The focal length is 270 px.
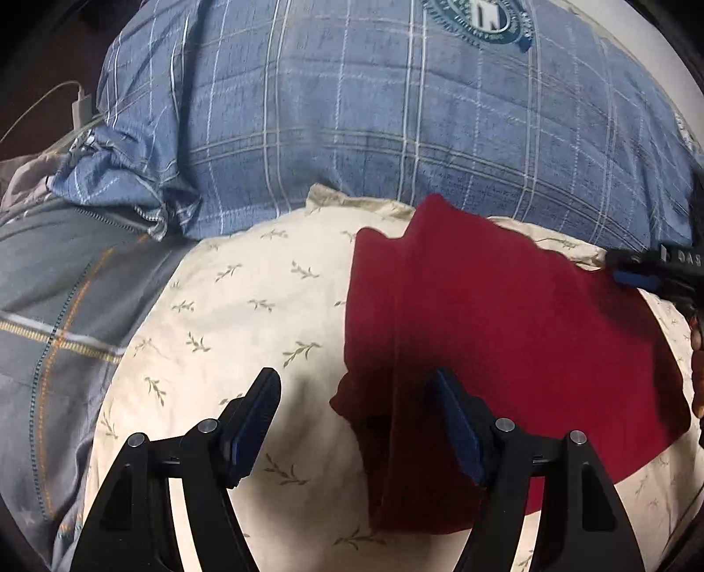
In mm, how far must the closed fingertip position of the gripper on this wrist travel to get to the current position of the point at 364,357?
8

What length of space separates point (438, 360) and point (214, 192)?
0.24 meters

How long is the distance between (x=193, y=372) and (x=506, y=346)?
18.2 cm

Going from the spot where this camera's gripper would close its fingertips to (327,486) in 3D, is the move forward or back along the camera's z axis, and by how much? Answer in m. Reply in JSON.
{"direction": "back", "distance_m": 0.028}

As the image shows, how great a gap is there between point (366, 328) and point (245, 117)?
0.20m

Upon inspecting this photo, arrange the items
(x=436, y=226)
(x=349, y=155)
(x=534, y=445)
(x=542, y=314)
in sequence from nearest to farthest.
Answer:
1. (x=534, y=445)
2. (x=542, y=314)
3. (x=436, y=226)
4. (x=349, y=155)

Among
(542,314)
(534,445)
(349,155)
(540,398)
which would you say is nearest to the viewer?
(534,445)

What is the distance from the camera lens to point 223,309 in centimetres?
17.4

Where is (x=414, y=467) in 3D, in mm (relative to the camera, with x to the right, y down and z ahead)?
(25, 70, 96)

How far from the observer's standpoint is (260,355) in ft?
0.50

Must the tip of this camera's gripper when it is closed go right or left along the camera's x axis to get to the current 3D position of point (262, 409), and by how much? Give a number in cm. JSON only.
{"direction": "left", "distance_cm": 3.4}

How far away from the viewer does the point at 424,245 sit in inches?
6.56

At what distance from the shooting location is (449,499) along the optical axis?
0.284 ft

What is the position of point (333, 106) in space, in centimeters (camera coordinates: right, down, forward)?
(-1.8, -16.0, 18.2)

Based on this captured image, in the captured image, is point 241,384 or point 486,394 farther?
point 241,384

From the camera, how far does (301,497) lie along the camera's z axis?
99 mm

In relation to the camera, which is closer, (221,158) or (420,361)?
(420,361)

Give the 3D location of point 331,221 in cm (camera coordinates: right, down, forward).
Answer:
(-2.0, -6.5, 21.7)

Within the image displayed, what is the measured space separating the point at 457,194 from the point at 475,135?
0.06 metres

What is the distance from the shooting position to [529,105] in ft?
0.56

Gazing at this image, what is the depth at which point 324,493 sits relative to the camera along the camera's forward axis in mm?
101

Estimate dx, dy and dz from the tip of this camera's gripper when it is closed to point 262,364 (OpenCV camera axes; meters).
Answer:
(-0.054, 0.002, 0.018)

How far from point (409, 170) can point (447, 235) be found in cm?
7.5

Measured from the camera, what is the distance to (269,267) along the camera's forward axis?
0.19 metres

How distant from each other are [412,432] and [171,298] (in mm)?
205

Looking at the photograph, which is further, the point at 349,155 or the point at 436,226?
the point at 349,155

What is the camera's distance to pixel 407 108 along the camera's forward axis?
7.15 inches
